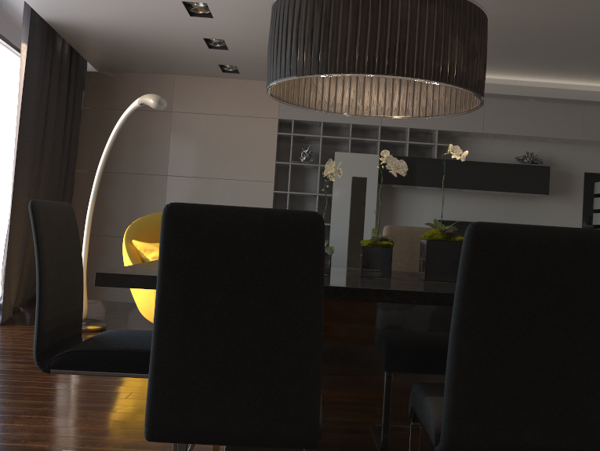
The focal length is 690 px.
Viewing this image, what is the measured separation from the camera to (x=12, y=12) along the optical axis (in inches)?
250

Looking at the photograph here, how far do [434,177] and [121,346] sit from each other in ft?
18.5

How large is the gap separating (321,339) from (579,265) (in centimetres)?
63

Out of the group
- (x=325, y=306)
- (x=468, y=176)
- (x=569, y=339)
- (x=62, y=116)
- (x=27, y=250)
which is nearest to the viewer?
(x=569, y=339)

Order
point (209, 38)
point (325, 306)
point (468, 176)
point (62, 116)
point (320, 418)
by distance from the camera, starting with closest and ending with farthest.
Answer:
point (320, 418) → point (325, 306) → point (209, 38) → point (62, 116) → point (468, 176)

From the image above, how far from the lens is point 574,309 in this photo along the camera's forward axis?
1596 millimetres

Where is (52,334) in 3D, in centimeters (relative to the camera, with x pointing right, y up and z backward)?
(-84, -37, -242)

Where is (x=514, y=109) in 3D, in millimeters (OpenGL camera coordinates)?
(2390, 1291, -7516)

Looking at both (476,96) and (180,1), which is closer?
(476,96)

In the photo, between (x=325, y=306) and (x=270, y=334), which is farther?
(x=325, y=306)

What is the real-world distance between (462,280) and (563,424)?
0.42 m

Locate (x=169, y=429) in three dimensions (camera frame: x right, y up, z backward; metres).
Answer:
(-0.30, -0.47, -1.64)

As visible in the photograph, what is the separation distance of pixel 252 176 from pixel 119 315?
2030 mm

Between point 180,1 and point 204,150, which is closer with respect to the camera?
point 180,1

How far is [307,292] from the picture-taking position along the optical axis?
5.29ft

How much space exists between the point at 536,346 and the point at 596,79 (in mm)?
6345

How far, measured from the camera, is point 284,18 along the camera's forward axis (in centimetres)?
232

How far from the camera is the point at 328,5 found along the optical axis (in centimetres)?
218

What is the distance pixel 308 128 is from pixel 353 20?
580cm

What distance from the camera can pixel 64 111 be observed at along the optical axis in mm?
6974

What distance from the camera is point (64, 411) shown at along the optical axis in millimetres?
3349

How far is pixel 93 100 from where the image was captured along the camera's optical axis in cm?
775

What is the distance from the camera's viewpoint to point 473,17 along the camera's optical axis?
2257 millimetres
